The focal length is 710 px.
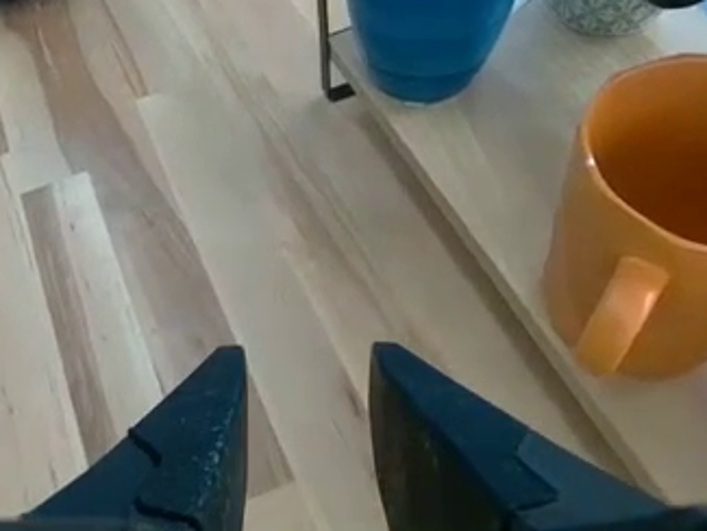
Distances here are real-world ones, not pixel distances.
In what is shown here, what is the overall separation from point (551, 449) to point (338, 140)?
1.226ft

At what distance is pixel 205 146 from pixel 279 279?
0.366ft

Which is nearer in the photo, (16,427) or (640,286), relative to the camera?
(640,286)

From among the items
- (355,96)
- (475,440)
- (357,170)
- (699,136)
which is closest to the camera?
(475,440)

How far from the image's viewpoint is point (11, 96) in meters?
0.461

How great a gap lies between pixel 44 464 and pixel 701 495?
0.274 meters

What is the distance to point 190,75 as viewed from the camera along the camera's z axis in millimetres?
470

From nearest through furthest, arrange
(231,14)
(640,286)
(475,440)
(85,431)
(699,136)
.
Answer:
(475,440)
(640,286)
(699,136)
(85,431)
(231,14)

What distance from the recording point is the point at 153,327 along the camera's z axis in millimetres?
362

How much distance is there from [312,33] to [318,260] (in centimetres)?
19.1

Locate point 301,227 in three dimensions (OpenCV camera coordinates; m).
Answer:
(-0.030, -0.022, 0.399)

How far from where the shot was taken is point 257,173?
1.382 feet

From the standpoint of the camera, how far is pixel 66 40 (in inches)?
19.42

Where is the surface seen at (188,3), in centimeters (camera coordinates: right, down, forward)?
(-12.4, -19.7, 51.5)

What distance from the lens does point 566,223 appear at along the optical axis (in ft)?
0.871

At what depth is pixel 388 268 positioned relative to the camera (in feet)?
1.260

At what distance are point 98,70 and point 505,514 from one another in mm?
479

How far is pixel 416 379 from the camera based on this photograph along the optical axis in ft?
0.308

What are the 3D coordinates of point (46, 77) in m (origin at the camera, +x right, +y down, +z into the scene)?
(-0.216, -0.133, 0.471)

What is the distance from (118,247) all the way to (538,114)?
23.9cm

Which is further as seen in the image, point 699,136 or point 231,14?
point 231,14

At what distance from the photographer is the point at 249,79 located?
0.467 metres

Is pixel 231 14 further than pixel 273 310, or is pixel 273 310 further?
pixel 231 14
